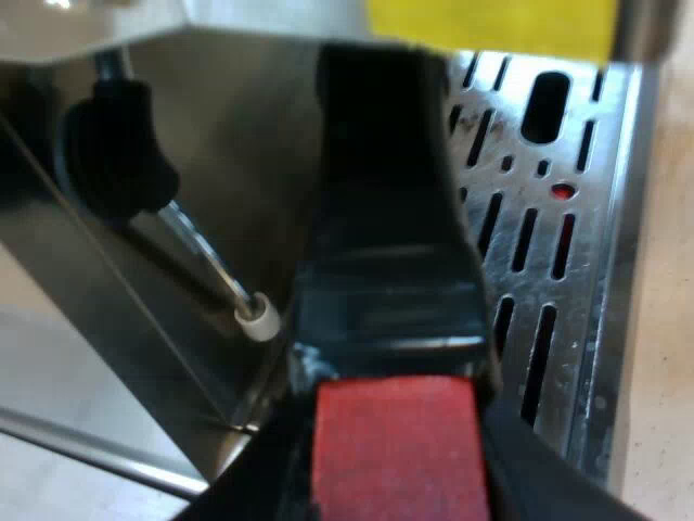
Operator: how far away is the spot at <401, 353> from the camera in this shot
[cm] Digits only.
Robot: 7.9
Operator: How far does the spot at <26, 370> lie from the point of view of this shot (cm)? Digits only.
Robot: 20.9
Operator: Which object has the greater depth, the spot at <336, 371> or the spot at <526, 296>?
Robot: spot at <526, 296>
